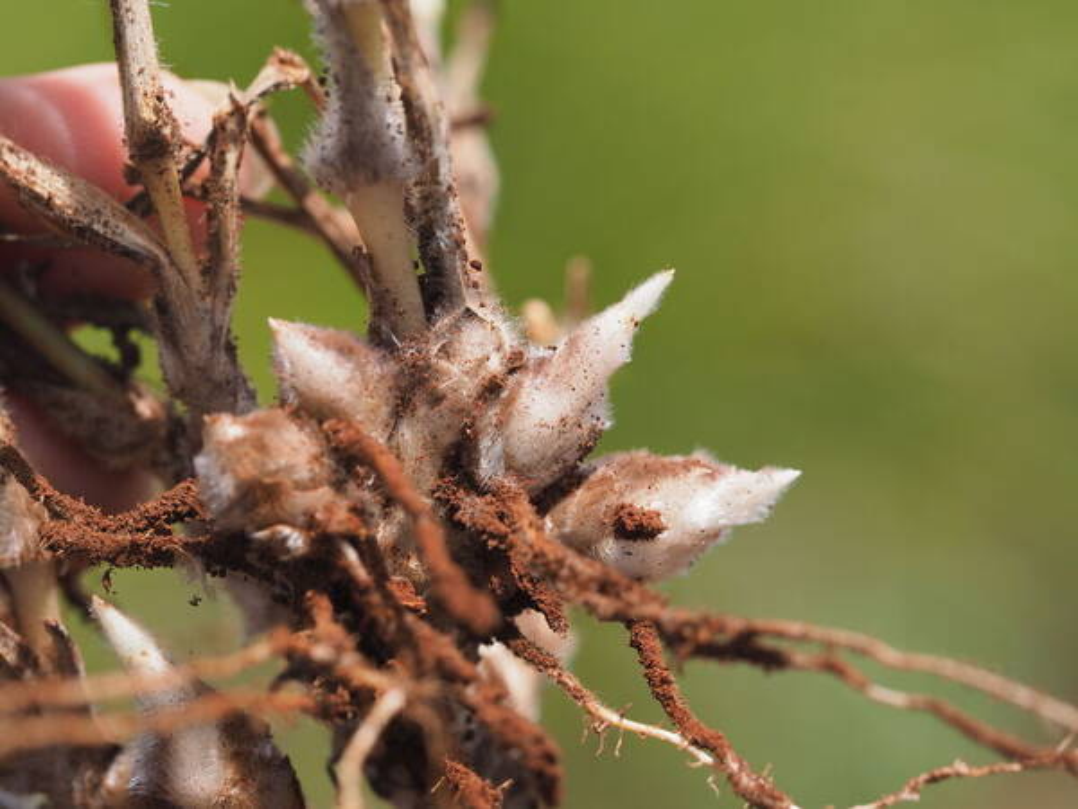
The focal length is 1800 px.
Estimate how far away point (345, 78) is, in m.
0.122
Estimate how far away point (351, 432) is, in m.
0.124
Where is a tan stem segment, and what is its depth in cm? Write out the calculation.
Location: (388, 254)
Opposite edges: (372, 186), (408, 335)
Span in the image = sqrt((408 - 372)**2 + (335 - 186)**2) = 153 px
True span ~ 1.1 cm
Depth = focal length * true span / span in the image = 1800 * 1.1 / 153 = 12.9 cm
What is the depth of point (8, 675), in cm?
13.4
